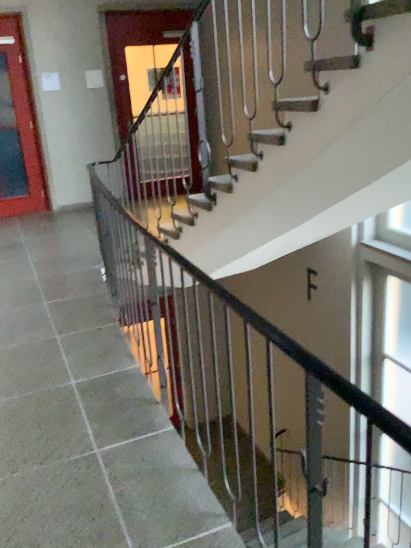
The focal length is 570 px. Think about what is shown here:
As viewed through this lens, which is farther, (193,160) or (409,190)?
(193,160)

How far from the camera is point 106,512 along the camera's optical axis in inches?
86.6

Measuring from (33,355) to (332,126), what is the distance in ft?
7.56

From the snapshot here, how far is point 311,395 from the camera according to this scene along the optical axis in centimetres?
136

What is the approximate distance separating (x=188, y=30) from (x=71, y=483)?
2.53 meters

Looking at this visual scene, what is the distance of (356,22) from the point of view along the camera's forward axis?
1.99 m

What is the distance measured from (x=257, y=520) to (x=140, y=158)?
9.86 ft

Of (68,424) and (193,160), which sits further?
(193,160)

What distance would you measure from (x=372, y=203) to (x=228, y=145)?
3.02 feet

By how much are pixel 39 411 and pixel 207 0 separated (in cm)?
233

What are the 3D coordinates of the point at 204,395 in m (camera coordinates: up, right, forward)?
(-0.45, 0.00, 2.09)

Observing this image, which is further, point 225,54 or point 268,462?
point 225,54

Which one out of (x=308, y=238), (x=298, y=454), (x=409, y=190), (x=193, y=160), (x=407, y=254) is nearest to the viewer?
(x=298, y=454)

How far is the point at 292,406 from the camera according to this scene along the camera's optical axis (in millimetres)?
1384

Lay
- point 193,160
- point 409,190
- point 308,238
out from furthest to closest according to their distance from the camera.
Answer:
point 308,238 → point 193,160 → point 409,190

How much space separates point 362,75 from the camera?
208 cm

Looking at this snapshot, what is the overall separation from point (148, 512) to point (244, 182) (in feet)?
5.79

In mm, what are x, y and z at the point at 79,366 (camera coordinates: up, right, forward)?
(-544, -744, 3373)

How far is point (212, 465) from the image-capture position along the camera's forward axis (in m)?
2.20

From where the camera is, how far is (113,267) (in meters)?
3.81

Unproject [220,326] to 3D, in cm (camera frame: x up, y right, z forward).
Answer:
(-17, 5, 182)

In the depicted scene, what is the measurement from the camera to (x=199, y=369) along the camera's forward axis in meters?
2.10

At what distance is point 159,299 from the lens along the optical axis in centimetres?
252
